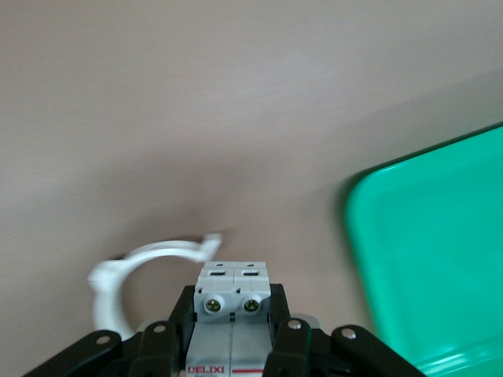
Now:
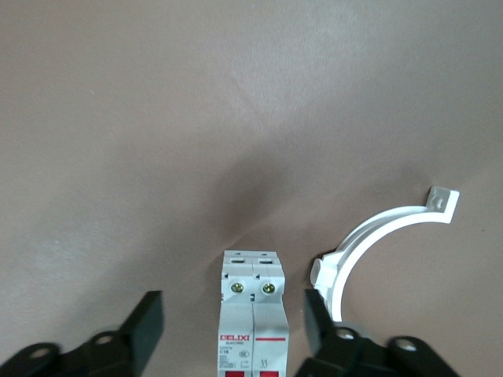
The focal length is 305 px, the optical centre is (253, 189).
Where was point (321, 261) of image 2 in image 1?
[105, 264]
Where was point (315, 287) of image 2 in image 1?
[93, 286]
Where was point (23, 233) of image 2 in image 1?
out of view
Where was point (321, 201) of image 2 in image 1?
[117, 220]
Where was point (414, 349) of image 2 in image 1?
on the gripper
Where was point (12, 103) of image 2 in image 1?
out of view
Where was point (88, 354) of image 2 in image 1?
on the gripper
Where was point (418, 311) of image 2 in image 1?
hidden
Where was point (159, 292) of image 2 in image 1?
on the gripper
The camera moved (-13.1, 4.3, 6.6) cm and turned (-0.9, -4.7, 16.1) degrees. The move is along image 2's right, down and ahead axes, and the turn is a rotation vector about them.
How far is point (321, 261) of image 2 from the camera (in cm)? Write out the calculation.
In image 1: (105, 264)
Lens distortion: small
Corrected for the turn = (105, 264) rotated by (0.9, 4.7, -16.1) degrees = (160, 290)
Shift in x = 160 - 321 = -161 px
Pixels from centre = 160 - 253 = -93 px
Depth = (focal length · move right - pixels from centre · move ahead) / shift = (305 · (-13.1) - (-93) · 6.6) / (-161) = (-3995.5 - (-613.8)) / (-161) = -3381.7 / (-161) = 21.0 cm
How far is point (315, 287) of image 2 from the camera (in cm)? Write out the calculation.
In image 1: (93, 286)
Lens distortion: small
Corrected for the turn = (93, 286) rotated by (0.9, 4.7, -16.1) degrees = (155, 313)
Shift in x = 155 - 315 = -160 px
Pixels from centre = 155 - 253 = -98 px
Depth = (focal length · move right - pixels from centre · move ahead) / shift = (305 · (-13.1) - (-98) · 6.6) / (-160) = (-3995.5 - (-646.8)) / (-160) = -3348.7 / (-160) = 20.9 cm
